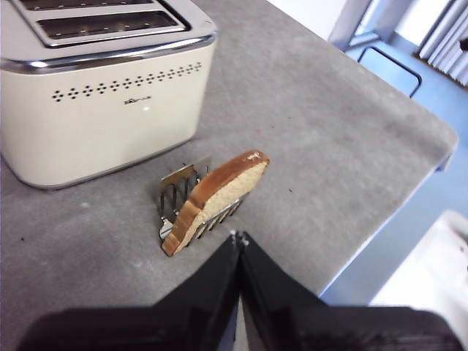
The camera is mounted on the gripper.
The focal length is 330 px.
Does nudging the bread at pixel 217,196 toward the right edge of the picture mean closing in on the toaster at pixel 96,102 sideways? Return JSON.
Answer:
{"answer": "no"}
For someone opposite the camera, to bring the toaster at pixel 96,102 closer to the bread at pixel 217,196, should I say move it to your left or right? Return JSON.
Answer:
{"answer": "left"}
